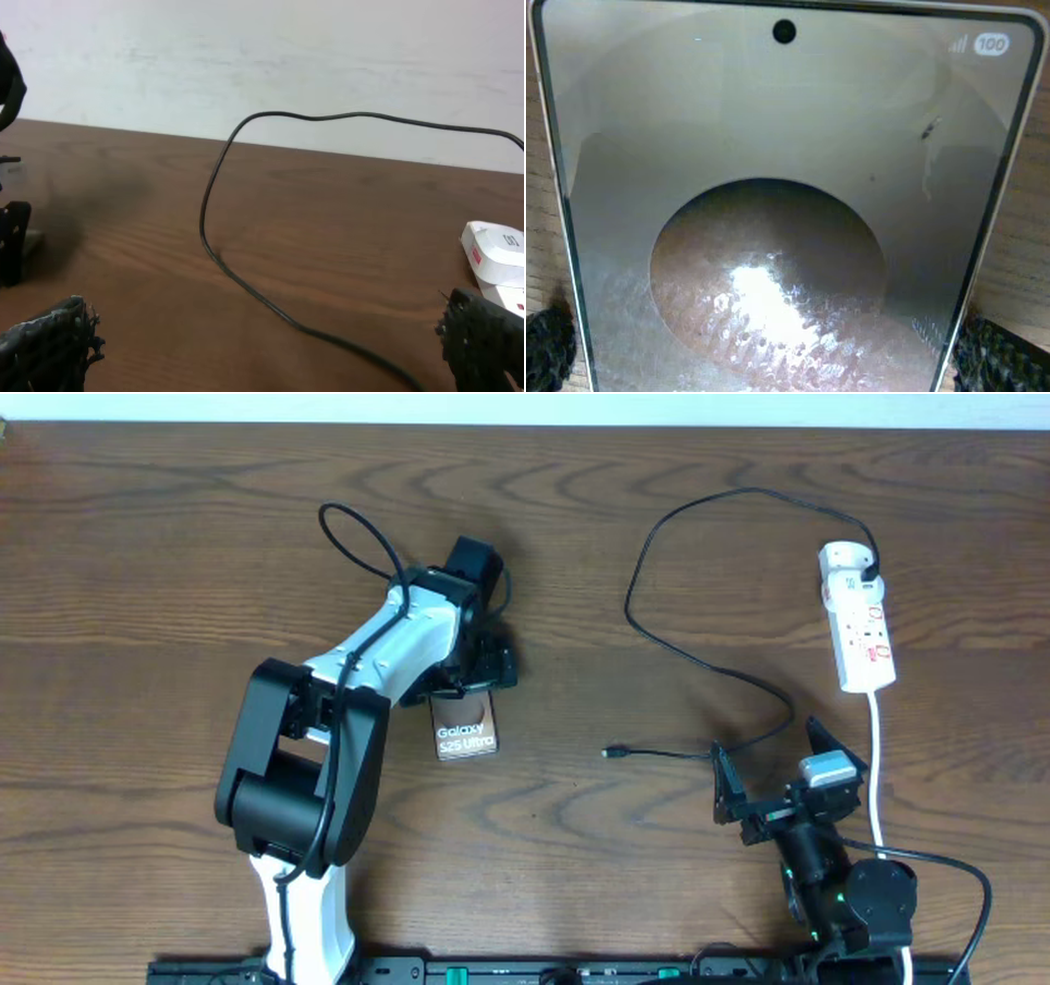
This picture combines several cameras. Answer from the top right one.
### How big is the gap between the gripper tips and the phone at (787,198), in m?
Around 0.042 metres, I'd say.

